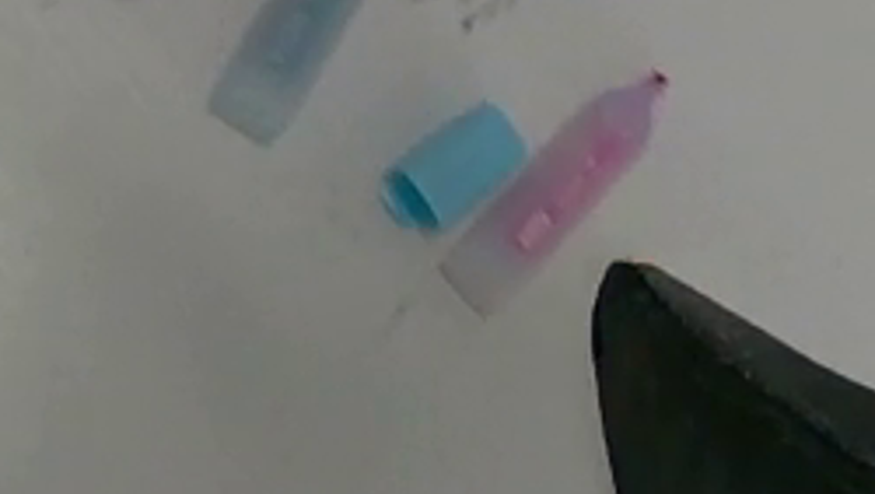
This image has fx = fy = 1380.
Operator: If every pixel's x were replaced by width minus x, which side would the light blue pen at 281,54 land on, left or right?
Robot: Right.
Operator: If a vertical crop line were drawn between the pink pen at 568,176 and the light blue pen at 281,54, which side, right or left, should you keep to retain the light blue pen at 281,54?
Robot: Left.
